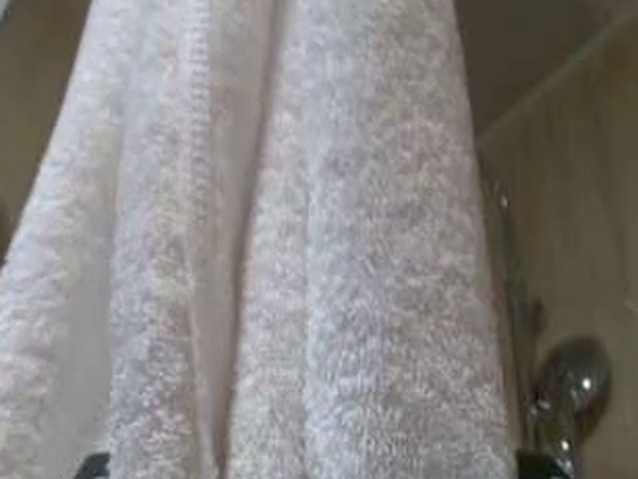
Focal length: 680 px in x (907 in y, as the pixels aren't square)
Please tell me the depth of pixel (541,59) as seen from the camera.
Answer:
approximately 47.6 inches
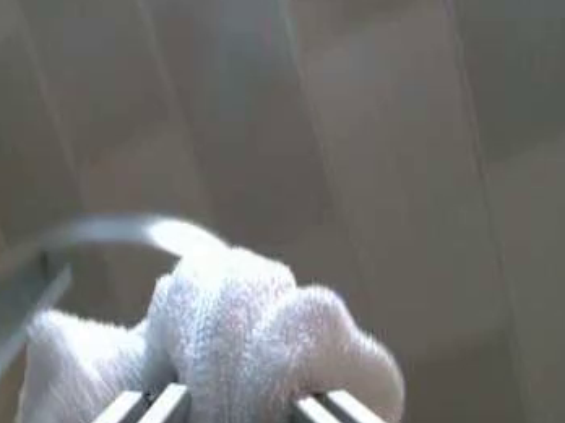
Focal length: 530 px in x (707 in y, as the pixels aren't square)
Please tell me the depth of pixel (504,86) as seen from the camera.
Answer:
approximately 46.1 inches
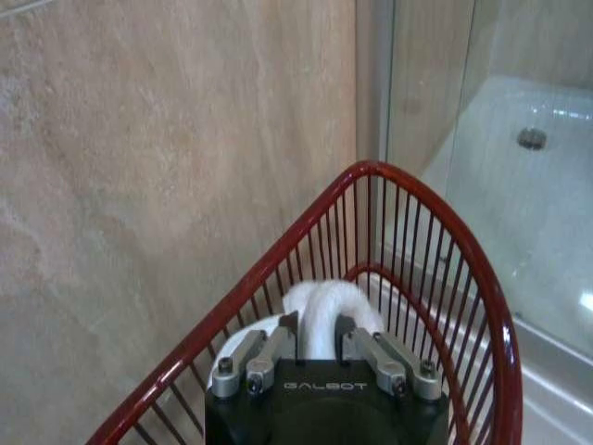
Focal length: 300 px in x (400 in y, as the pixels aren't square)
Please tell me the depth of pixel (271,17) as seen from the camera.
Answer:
approximately 11.4 inches
